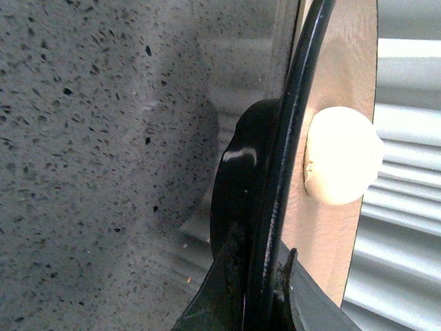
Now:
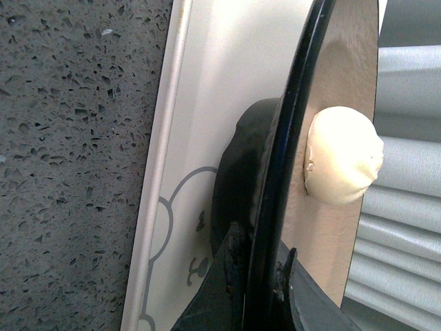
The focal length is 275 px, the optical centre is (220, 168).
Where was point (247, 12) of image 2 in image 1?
hidden
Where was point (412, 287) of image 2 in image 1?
[369, 193]
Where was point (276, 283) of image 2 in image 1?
on the gripper
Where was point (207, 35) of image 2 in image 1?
hidden
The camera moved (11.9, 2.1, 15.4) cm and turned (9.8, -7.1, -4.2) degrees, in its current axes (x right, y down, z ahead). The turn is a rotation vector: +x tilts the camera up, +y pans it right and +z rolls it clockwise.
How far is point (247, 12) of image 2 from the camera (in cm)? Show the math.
Match in image 1: hidden, so can't triangulate
Estimated depth ~ 14.1 cm
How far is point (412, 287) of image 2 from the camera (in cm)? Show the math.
Match in image 1: (369, 193)
Lens distortion: small
With the camera's turn undone = (369, 193) rotated by (-9.8, 7.1, 4.2) degrees = (419, 260)
Parallax in y = 260 - 287 = -27 px
Pixels from centre = 260 - 168 = 92 px
Depth = (focal length * move down - pixels from centre * move ahead) / parallax = (275 * 2.1 - 92 * 15.4) / (-27) = (577.5 - 1416.8) / (-27) = -839.3 / (-27) = 31.1 cm
